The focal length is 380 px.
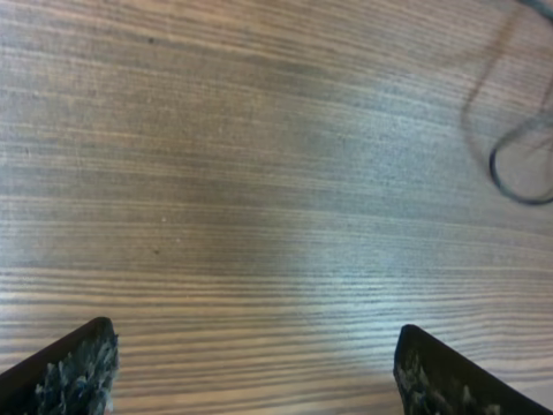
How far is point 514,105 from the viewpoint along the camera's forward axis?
25.3cm

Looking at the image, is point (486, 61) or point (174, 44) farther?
point (486, 61)

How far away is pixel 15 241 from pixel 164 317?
9.1 centimetres

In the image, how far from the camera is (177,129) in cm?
18.5

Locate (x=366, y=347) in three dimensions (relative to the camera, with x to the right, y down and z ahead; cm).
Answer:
(7.1, 11.0, 29.6)

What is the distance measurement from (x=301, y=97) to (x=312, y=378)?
21.1 cm

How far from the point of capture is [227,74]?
0.183m

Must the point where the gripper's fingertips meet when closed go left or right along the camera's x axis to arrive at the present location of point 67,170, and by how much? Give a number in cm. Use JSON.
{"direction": "left", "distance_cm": 9.5}

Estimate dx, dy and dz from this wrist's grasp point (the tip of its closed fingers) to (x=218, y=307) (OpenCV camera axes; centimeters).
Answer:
(-3.2, 2.9, 13.8)

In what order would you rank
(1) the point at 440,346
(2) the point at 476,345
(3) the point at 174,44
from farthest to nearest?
(2) the point at 476,345 → (3) the point at 174,44 → (1) the point at 440,346

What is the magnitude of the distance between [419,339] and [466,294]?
26.1 cm

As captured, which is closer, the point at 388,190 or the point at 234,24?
the point at 234,24

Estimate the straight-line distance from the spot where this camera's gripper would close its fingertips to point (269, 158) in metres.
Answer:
0.128

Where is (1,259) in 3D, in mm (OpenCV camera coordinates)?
(-137, 26, 179)

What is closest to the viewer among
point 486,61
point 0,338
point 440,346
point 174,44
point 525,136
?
point 440,346

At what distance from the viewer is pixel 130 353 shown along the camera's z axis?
22.5 centimetres

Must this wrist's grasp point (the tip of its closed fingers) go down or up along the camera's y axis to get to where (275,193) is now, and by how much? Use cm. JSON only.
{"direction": "up", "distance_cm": 4.2}

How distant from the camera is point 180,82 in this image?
0.581 ft

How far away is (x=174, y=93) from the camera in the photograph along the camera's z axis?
17.8cm

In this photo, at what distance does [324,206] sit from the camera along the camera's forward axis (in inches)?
9.12

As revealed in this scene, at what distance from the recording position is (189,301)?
8.85 inches

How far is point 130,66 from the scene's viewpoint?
0.549 feet

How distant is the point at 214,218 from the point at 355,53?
0.386 feet

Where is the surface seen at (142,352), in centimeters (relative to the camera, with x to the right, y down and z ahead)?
(-8.3, 9.0, 22.7)

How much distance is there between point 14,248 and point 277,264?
143mm

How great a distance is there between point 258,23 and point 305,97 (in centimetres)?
4.4

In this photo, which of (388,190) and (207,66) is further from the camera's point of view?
(388,190)
